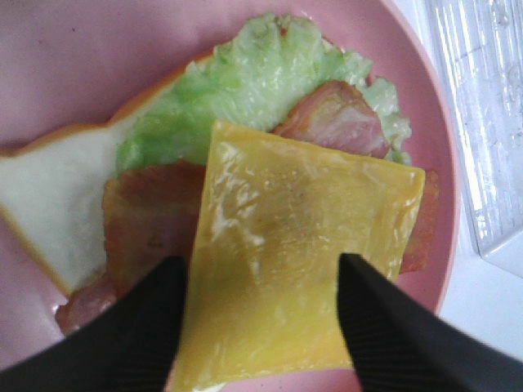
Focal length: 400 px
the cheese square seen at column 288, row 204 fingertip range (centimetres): 2.6
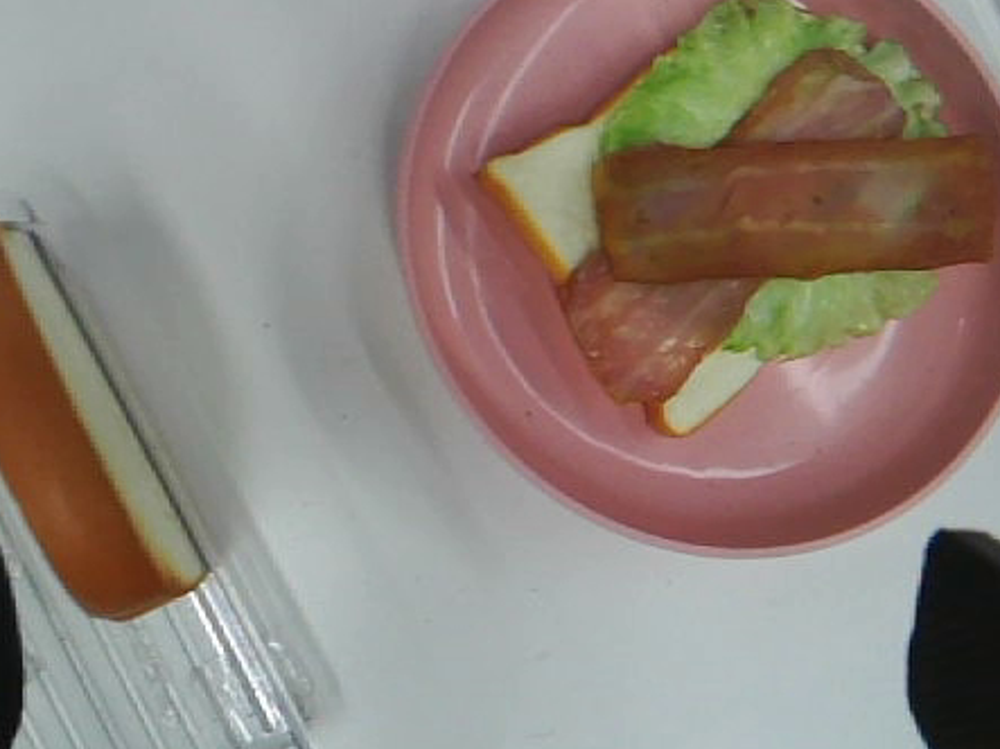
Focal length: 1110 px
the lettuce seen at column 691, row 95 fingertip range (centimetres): 26.9
